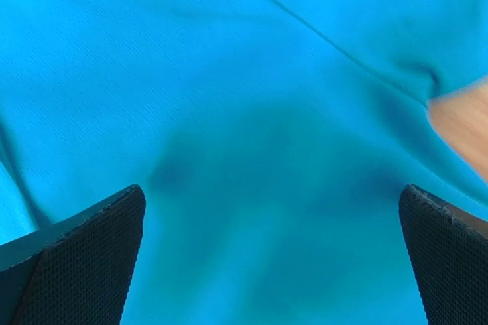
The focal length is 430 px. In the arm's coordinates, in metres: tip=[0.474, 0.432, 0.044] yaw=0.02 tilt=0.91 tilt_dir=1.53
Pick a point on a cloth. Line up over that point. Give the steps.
Cloth: pixel (255, 53)
Where the gripper would land: (270, 187)
Error right in the image ≈ -0.006 m
Error up in the image ≈ 0.051 m
Image right, in the arm's axes = (cos(yaw), sin(yaw)) = (cos(0.02), sin(0.02)) = (1.000, 0.020)
Image up, in the arm's axes = (-sin(yaw), cos(yaw)) = (-0.020, 1.000)
Move = error right × image right + error up × image up = -0.006 × (1.000, 0.020) + 0.051 × (-0.020, 1.000) = (-0.007, 0.051) m
Goal = tip + move = (0.474, 0.432) + (-0.007, 0.051) = (0.467, 0.483) m
Length of the move = √((-0.007)² + 0.051²) = 0.051 m
Lined up to begin with (within 0.02 m)? 0.051 ≥ 0.02, so no
